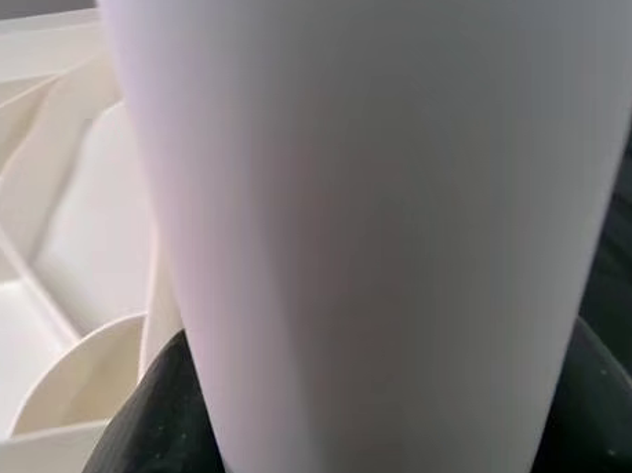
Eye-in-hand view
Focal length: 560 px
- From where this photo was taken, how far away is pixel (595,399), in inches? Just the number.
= 2.4
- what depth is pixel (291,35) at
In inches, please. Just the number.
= 1.8
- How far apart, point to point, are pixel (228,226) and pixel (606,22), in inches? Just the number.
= 1.5
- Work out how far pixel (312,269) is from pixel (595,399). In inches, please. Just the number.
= 1.4
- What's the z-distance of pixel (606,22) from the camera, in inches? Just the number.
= 1.8
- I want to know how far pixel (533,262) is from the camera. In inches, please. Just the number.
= 2.2
